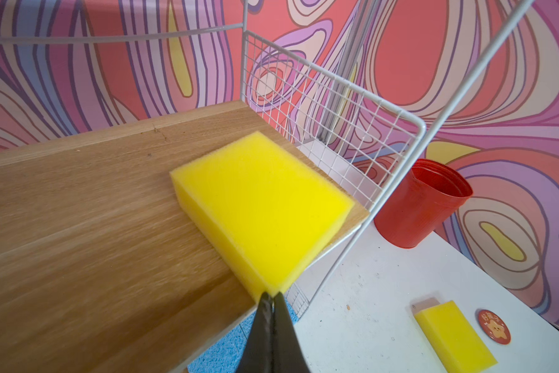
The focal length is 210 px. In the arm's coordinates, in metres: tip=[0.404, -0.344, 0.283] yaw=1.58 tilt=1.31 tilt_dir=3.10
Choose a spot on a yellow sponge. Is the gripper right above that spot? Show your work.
Yellow sponge: at (261, 209)
Spot straight below the gripper: (269, 307)
Gap right in the picture: about -0.006 m
Gap up in the picture: about 0.039 m
Picture right, in the arm's axes = (cos(yaw), sin(yaw)) = (cos(1.58), sin(1.58)) = (-0.009, 1.000)
Picture up, in the arm's axes = (-sin(yaw), cos(yaw)) = (-1.000, -0.009)
Move = gap right * picture right + gap up * picture up = -0.006 * (-0.009, 1.000) + 0.039 * (-1.000, -0.009) = (-0.039, -0.006) m
Target = tip + move = (0.404, -0.344) + (-0.039, -0.006) = (0.365, -0.350) m
Distance to move = sqrt((-0.039)^2 + (-0.006)^2) = 0.039 m
Lined up (within 0.02 m)? 0.039 >= 0.02, so no
